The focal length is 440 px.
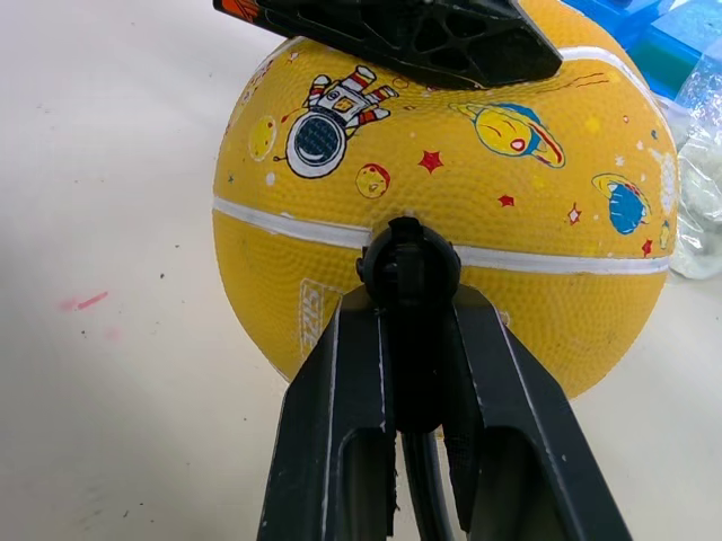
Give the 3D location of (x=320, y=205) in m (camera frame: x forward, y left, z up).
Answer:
(0.105, 0.010, 0.015)

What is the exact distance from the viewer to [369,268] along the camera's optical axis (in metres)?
0.08

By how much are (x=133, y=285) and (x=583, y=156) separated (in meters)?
0.22

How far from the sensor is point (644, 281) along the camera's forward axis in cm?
11.3

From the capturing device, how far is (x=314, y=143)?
0.11 meters

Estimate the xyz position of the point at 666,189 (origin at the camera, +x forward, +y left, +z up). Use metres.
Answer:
(0.117, -0.081, 0.021)

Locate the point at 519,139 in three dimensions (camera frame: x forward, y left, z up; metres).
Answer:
(0.101, -0.036, 0.030)

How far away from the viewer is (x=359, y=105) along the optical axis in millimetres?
107

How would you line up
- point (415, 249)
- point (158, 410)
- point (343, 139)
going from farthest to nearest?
point (158, 410) → point (343, 139) → point (415, 249)

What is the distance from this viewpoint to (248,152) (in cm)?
12.0

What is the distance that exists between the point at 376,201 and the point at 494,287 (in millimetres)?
33

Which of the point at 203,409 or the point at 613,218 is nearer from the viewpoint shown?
the point at 613,218

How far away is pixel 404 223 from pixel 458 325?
2.4 centimetres

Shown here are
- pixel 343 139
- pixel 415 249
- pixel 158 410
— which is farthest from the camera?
pixel 158 410

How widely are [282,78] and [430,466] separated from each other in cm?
10.2

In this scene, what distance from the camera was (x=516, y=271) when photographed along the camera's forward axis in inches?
3.86

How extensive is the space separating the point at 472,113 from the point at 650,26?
0.38 m

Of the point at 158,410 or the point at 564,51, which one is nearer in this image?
the point at 564,51

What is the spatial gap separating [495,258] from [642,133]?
5.6cm

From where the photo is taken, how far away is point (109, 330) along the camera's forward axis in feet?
0.71

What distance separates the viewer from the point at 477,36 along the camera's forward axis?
0.10 meters

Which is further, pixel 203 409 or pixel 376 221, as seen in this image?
pixel 203 409

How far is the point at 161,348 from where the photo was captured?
0.22 meters
